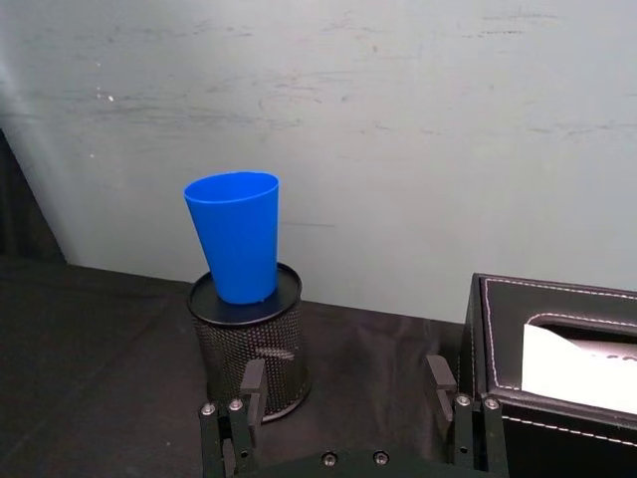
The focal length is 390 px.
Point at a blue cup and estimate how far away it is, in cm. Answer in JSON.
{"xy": [233, 206], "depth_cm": 23.4}
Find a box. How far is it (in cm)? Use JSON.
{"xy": [555, 437], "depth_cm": 19.4}
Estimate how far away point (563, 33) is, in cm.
50.8
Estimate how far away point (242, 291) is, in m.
0.270
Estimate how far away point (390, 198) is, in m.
0.675
